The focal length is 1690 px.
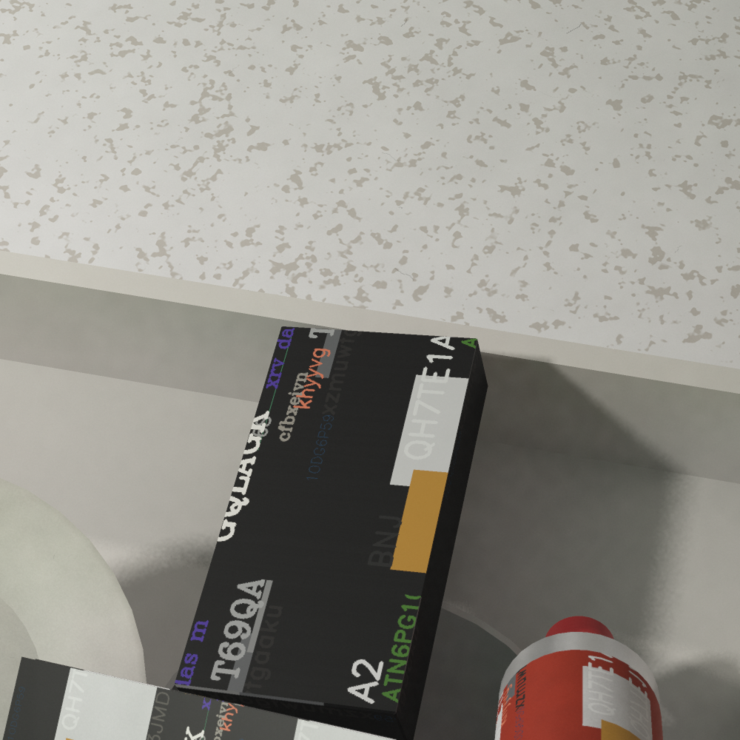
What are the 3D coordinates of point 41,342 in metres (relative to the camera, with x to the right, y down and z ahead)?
(-0.165, -0.014, 0.846)

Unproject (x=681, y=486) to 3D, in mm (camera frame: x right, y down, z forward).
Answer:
(151, 56, 818)

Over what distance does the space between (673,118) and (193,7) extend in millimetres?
297

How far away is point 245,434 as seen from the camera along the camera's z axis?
2.748 ft

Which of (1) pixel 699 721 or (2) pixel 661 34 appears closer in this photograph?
(1) pixel 699 721

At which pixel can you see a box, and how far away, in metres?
(340, 530), 0.696 metres

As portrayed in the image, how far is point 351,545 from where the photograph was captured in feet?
2.266

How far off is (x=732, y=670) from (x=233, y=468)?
0.834 ft

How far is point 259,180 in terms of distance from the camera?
3.089 feet

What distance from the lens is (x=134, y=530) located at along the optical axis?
0.805 m

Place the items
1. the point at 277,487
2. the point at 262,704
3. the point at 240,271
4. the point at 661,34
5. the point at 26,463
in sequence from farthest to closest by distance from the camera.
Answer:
the point at 661,34
the point at 240,271
the point at 26,463
the point at 277,487
the point at 262,704

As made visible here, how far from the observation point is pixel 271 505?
2.328ft

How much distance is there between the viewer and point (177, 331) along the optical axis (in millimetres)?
814

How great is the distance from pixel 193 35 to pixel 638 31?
266 millimetres

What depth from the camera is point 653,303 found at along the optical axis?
888mm

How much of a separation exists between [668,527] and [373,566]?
18.6 centimetres

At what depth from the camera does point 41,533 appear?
0.684 metres

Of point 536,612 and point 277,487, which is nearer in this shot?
point 277,487
